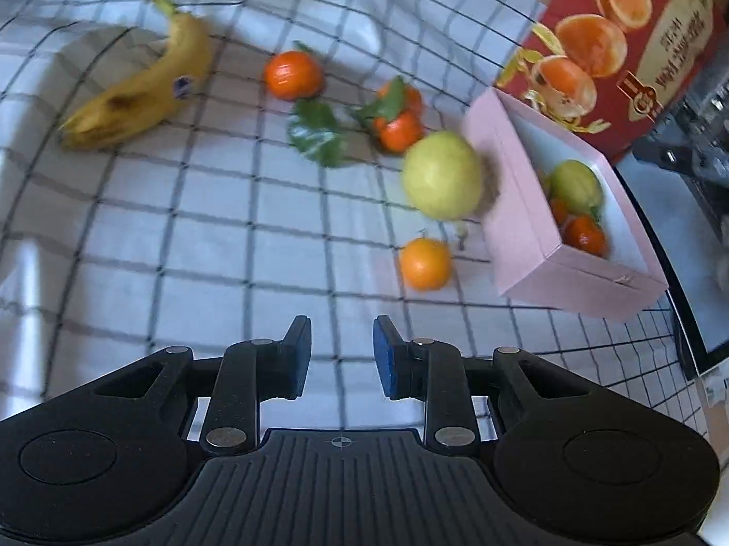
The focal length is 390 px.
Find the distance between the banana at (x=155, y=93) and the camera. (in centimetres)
It's roughly 21.5 cm from the lens.
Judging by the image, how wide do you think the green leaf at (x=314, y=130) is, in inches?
It's about 1.6 in across.
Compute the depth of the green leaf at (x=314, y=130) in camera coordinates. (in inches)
I'd say 10.7 in.
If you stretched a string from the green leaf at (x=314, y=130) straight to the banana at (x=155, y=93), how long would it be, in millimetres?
It's about 114 mm.
